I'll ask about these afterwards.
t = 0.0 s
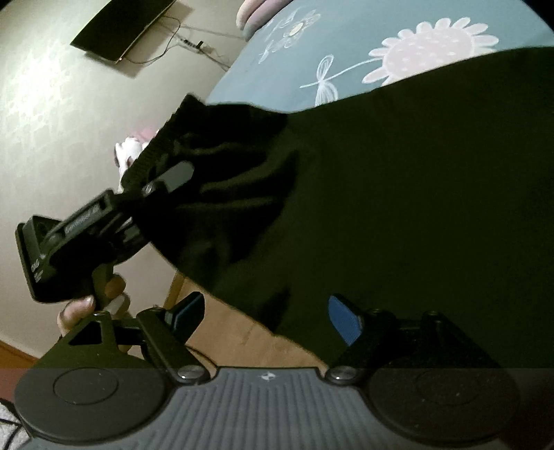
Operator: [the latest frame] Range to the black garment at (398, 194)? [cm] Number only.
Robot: 14.4
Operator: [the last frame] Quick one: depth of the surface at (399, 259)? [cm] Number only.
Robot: 13.0
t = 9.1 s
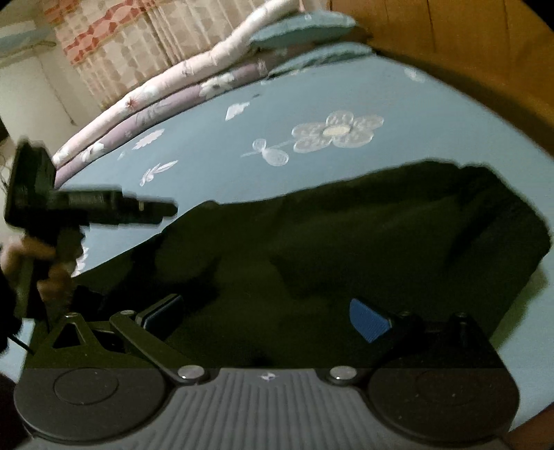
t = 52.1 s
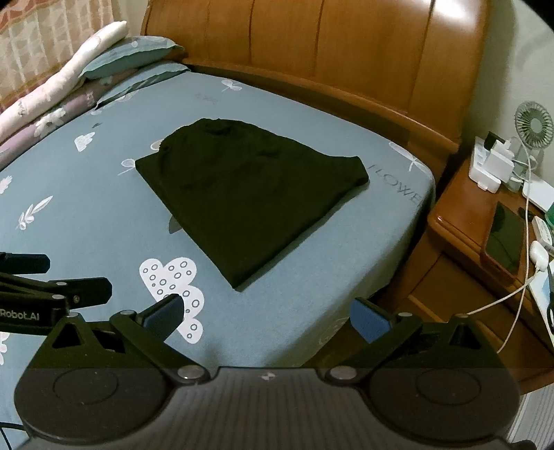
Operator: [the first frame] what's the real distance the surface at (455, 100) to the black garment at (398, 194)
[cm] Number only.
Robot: 7.7
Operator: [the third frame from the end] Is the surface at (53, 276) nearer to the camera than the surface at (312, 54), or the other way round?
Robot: surface at (53, 276)
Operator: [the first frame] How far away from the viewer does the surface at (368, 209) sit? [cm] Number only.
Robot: 16.0
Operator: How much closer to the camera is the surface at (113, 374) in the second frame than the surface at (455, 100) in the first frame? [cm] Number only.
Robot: 6.5
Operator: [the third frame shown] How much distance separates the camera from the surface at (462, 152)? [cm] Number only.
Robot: 44.5
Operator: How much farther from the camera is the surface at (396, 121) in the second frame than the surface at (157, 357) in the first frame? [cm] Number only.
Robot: 27.7
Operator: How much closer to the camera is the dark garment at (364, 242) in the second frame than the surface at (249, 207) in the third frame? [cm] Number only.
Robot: 14.8
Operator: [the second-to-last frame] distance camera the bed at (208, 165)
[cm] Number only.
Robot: 44.7
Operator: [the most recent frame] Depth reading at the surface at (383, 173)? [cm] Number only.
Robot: 41.0
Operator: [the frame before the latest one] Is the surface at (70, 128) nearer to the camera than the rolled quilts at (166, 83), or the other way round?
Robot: rolled quilts at (166, 83)
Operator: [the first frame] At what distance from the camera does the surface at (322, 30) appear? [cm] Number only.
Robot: 34.7
